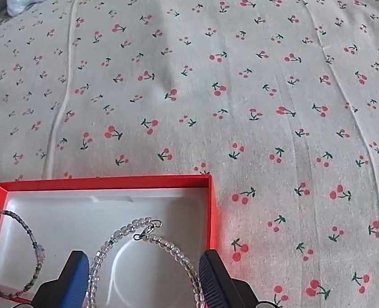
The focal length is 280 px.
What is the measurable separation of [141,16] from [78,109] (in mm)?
134

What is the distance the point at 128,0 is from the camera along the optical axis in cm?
31.0

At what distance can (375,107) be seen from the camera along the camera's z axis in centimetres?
22.0

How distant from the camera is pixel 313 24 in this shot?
0.269m

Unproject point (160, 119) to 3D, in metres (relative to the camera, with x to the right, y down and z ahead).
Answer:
(-0.025, -0.031, 0.244)

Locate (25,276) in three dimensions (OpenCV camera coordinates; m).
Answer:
(-0.118, 0.088, 0.163)

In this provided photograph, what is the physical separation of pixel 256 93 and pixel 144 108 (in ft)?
0.340

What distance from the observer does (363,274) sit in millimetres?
158

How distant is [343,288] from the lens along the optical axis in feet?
0.513

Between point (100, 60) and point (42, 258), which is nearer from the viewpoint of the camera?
point (42, 258)

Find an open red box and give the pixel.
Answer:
(209, 225)

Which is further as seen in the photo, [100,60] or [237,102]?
[100,60]

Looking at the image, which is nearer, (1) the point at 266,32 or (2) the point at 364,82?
(2) the point at 364,82

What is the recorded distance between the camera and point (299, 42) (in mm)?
266

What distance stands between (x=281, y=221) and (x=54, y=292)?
0.528 ft

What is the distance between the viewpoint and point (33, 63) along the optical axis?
316 mm

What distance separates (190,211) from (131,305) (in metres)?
0.069

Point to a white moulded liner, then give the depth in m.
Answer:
(62,211), 0.185 m

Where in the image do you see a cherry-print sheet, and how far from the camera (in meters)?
[303,93], 0.240 meters

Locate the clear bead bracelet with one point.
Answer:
(144, 230)

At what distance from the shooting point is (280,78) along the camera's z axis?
252 mm
